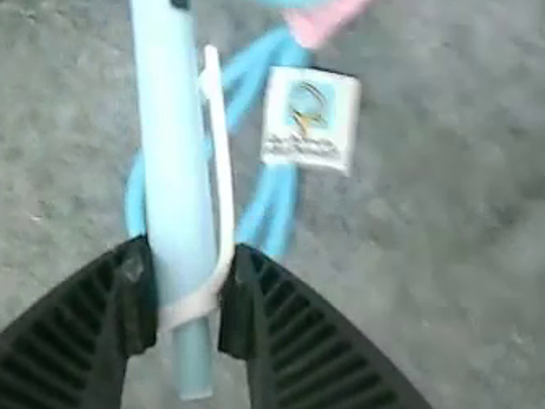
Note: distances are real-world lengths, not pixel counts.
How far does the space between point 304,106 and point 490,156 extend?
0.207 feet

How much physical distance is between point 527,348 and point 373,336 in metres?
0.054

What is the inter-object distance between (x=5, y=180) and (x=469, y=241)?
14.7 cm

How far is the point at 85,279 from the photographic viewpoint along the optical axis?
117 mm

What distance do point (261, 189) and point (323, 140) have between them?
0.97 inches

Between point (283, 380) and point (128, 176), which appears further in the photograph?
point (128, 176)

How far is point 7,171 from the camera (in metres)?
0.216

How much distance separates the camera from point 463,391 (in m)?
0.254

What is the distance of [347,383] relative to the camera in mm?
100

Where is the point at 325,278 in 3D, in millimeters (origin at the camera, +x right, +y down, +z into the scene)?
(17, 24, 238)

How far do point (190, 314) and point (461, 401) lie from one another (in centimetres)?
15.3

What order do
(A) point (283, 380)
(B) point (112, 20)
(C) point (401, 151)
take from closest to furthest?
1. (A) point (283, 380)
2. (B) point (112, 20)
3. (C) point (401, 151)

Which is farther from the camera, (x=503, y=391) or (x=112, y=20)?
(x=503, y=391)

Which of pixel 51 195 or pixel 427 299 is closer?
pixel 51 195

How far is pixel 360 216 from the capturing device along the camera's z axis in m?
0.236

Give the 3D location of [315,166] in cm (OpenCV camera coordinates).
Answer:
(1.4, -1.2, 23.0)

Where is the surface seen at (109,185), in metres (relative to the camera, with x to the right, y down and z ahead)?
(-0.050, -0.006, 0.222)

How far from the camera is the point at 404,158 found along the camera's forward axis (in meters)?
0.234

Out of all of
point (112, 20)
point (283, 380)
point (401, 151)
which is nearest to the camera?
point (283, 380)

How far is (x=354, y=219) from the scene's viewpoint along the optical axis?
9.27 inches

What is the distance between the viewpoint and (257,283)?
0.124m

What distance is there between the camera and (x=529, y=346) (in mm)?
254

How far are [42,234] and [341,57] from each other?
10.6cm
